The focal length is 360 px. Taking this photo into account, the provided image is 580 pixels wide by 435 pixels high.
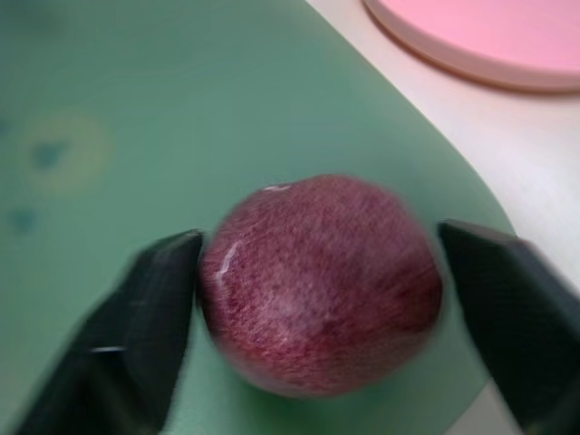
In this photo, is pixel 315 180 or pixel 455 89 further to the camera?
pixel 455 89

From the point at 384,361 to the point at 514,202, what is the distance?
4.50 inches

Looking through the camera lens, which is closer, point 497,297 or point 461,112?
point 497,297

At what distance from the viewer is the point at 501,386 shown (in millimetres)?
72

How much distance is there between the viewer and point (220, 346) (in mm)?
80

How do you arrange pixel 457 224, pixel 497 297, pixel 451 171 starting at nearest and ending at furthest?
pixel 497 297, pixel 457 224, pixel 451 171

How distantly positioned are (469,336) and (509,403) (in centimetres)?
1.5

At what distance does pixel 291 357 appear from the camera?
71 mm

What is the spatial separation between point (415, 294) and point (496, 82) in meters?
0.161

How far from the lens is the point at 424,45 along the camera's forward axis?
0.195m

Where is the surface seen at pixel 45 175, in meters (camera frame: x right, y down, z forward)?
(-0.102, -0.018, 0.151)

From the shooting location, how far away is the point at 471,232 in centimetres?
8.2

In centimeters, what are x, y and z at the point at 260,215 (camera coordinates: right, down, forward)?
(-0.6, 0.0, 8.5)

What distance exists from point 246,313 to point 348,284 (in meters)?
0.022

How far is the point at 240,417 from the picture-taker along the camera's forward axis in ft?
0.241

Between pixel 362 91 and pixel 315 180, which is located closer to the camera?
pixel 315 180

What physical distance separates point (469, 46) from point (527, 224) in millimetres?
106

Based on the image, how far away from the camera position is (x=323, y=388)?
0.073 m

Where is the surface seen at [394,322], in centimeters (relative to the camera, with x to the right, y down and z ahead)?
(2.3, 2.2, 7.5)

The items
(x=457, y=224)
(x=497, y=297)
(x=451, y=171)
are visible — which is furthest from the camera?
(x=451, y=171)

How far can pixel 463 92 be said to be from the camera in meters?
0.185

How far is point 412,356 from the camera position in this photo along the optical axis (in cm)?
8.1

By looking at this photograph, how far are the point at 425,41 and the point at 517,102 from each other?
5.9cm
